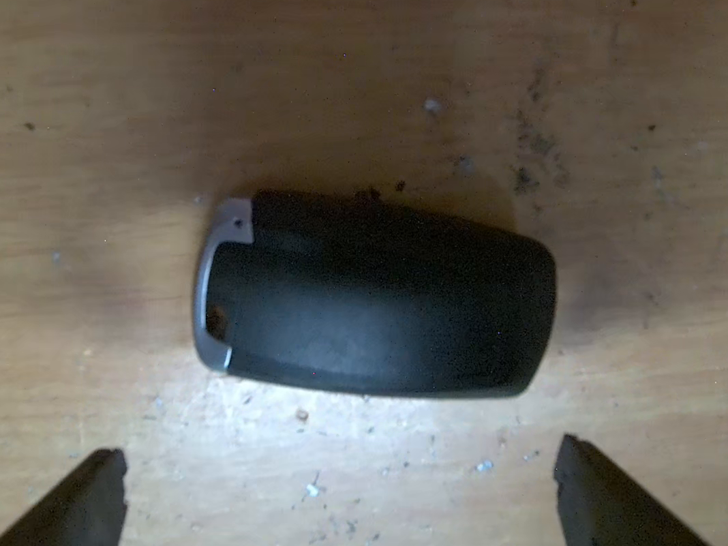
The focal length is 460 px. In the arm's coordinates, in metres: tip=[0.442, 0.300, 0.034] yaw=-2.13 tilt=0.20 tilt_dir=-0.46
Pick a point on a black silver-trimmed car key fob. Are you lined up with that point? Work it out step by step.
Black silver-trimmed car key fob: at (365, 296)
Spot straight below the gripper: (335, 397)
Offset right in the picture ≈ 0.007 m
Offset up in the picture ≈ 0.035 m
Picture right, in the arm's axes = (cos(yaw), sin(yaw)) = (cos(-2.13), sin(-2.13)) = (-0.531, -0.848)
Picture up, in the arm's axes = (-sin(yaw), cos(yaw)) = (0.848, -0.531)
Move = offset right * picture right + offset up * picture up = 0.007 * (-0.531, -0.848) + 0.035 * (0.848, -0.531) = (0.026, -0.025) m
New position = tip + move = (0.442, 0.300) + (0.026, -0.025) = (0.468, 0.275) m
Length of the move = sqrt(0.026^2 + (-0.025)^2) = 0.036 m
Lined up (within 0.02 m)? 0.036 >= 0.02, so no
